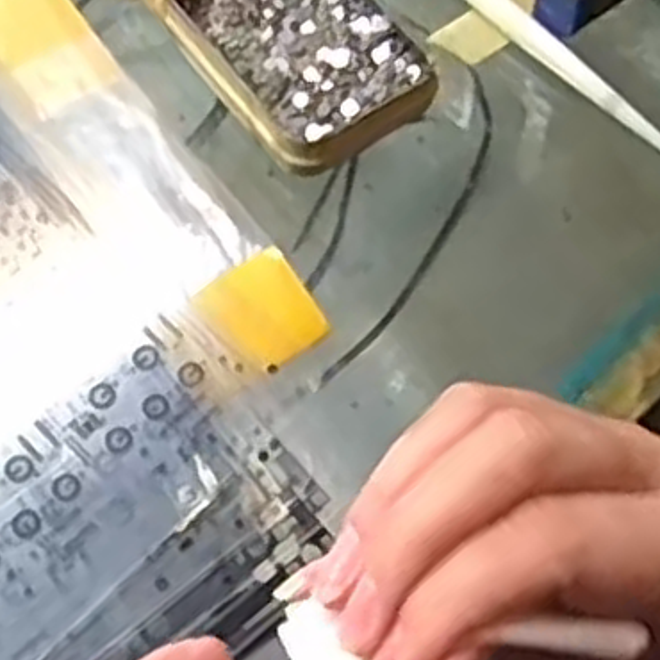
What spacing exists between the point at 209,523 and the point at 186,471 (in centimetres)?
1.5

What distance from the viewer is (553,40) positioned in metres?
0.387

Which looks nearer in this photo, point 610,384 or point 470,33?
point 610,384

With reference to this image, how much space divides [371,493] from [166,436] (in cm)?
10.0

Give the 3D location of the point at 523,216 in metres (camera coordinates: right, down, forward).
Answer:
(0.096, -0.056, 0.568)

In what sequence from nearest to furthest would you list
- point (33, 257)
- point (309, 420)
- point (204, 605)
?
point (204, 605) < point (33, 257) < point (309, 420)

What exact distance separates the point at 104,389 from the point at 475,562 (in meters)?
0.144

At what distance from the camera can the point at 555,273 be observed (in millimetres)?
570

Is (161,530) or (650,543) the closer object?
(650,543)

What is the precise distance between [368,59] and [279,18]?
0.036 m

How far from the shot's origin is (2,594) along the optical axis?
11.91 inches

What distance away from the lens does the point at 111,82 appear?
1.241ft

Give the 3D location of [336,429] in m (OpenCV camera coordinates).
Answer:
(0.003, 0.044, 0.518)

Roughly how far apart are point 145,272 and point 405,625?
159 mm

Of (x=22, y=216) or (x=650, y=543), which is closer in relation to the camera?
(x=650, y=543)

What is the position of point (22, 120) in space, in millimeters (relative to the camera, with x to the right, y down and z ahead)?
(-98, -67, 370)

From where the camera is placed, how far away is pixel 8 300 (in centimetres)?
33.8

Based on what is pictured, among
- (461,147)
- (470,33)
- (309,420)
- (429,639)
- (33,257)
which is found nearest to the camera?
(429,639)

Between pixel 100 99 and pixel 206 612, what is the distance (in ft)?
0.550

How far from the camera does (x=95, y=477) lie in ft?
1.037

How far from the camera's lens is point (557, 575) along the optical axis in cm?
21.4

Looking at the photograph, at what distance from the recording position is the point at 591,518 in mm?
218

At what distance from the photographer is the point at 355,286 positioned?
0.556m
